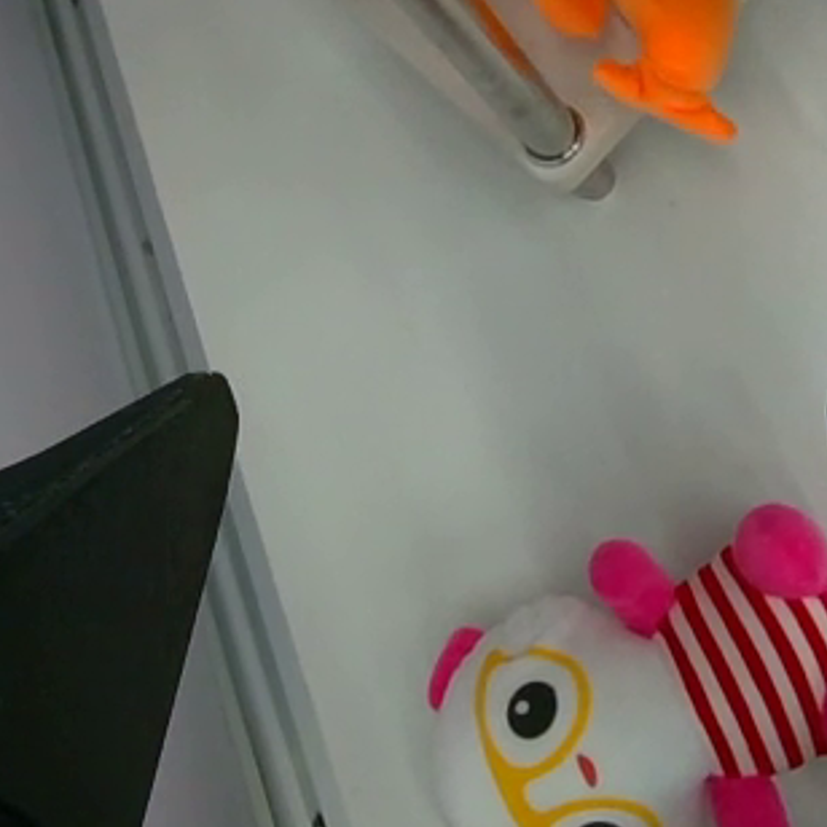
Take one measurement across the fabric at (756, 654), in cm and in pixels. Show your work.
True size ~ 8.0 cm
Endpoints: (716, 560), (803, 762)
Size in pixels = sqrt((803 - 716)**2 + (762 - 560)**2) = 220 px
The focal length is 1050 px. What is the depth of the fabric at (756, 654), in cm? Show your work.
Depth = focal length * true size / size in pixels = 1050 * 8.0 / 220 = 38.2 cm
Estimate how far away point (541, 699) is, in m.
0.397
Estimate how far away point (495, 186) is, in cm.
55.3
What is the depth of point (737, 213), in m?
0.506
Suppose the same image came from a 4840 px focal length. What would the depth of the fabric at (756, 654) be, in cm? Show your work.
Depth = focal length * true size / size in pixels = 4840 * 8.0 / 220 = 176.0 cm
